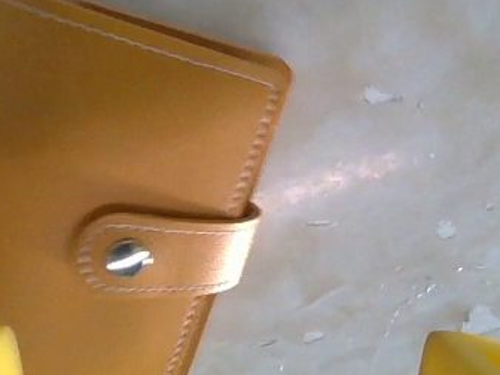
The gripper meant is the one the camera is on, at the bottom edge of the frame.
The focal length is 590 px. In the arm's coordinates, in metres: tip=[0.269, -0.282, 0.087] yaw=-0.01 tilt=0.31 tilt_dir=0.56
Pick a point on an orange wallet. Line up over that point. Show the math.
Orange wallet: pixel (94, 219)
Going straight down, the gripper lands at: (164, 233)
Gap right in the picture: about -0.016 m
Gap up in the picture: about 0.004 m
Picture right, in the arm's axes = (cos(yaw), sin(yaw)) = (cos(-0.01), sin(-0.01)) = (1.000, -0.010)
Picture up, in the arm's axes = (-sin(yaw), cos(yaw)) = (0.010, 1.000)
Move = gap right * picture right + gap up * picture up = -0.016 * (1.000, -0.010) + 0.004 * (0.010, 1.000) = (-0.016, 0.004) m
Target = tip + move = (0.269, -0.282) + (-0.016, 0.004) = (0.253, -0.278) m
Length of the move = sqrt((-0.016)^2 + 0.004^2) = 0.016 m
Already lined up (within 0.02 m)? 0.016 < 0.02, so yes
